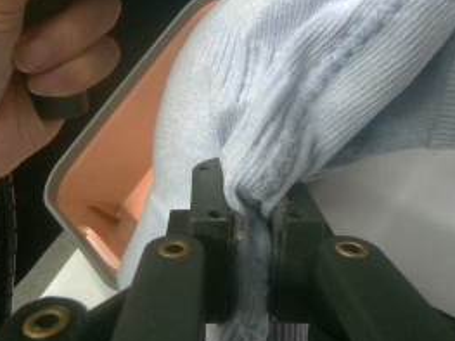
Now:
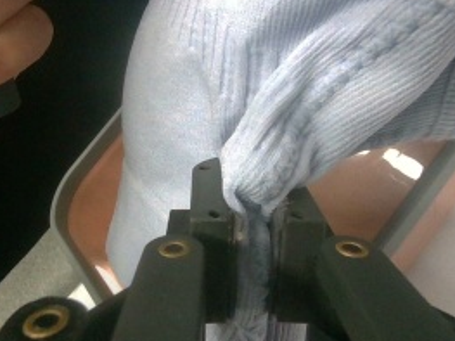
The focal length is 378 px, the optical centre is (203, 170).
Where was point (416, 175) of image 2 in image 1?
hidden
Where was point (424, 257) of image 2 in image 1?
hidden
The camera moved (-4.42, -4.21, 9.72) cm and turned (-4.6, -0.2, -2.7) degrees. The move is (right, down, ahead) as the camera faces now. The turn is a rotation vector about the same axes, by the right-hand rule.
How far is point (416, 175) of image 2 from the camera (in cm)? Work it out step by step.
In image 1: hidden, so can't triangulate
Depth: about 16.6 cm
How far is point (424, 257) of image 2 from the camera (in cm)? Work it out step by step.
In image 1: hidden, so can't triangulate
Depth: about 20.1 cm
